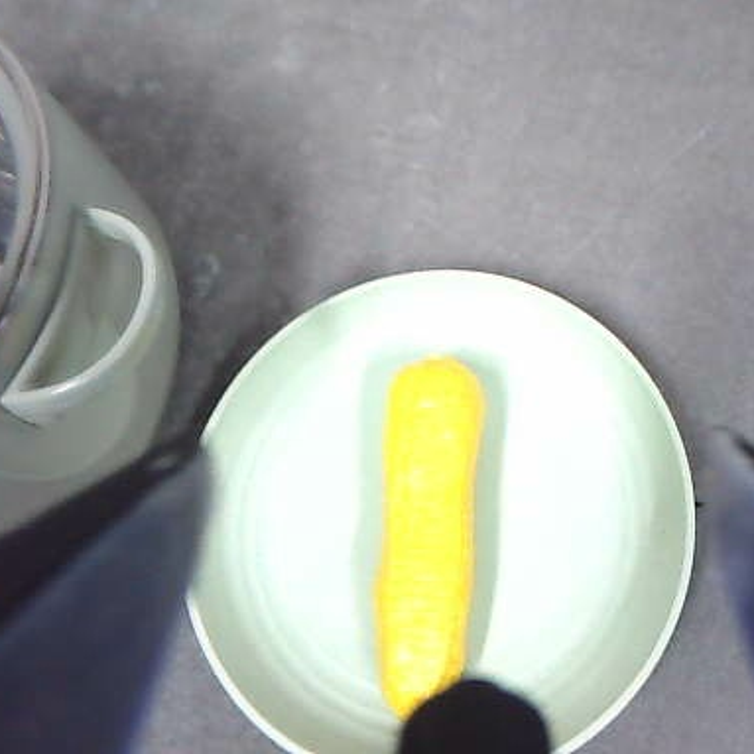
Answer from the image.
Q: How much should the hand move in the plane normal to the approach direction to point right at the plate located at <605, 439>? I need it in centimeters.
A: Right: 6.1 centimeters, down: 12.5 centimeters.
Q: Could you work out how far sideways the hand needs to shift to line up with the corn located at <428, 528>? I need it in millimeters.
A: Left: 12 millimeters.
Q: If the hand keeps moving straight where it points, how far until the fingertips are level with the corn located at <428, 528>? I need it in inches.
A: 6.3 inches.
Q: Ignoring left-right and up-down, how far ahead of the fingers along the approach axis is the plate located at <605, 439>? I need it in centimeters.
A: 20.6 centimeters.
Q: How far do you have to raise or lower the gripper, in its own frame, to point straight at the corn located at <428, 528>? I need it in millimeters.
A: Down: 134 millimeters.
